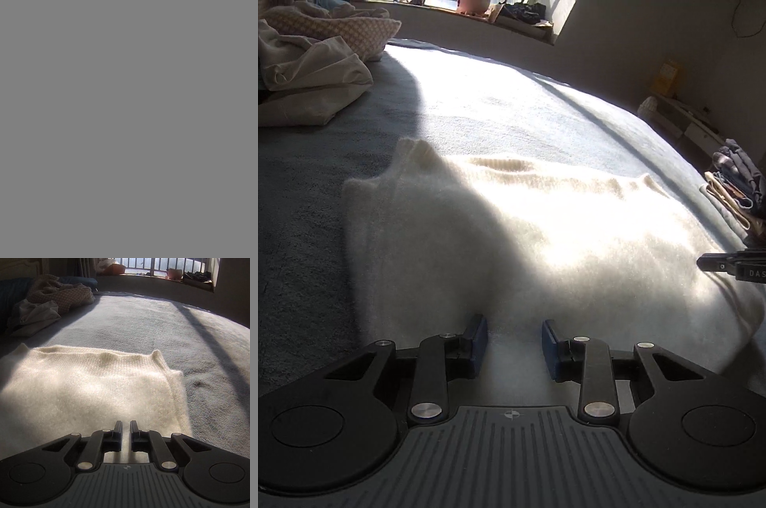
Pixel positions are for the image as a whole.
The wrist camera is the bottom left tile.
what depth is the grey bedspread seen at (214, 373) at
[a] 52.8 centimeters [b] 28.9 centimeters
[b] 28.9 centimeters
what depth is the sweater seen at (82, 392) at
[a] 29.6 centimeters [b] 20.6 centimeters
[b] 20.6 centimeters
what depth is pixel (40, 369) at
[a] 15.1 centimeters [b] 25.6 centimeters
[b] 25.6 centimeters
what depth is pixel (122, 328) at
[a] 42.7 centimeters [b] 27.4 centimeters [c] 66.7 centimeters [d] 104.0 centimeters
[a] 42.7 centimeters
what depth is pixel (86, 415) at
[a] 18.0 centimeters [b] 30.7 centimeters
[a] 18.0 centimeters
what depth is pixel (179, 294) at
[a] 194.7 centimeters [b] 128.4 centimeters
[b] 128.4 centimeters
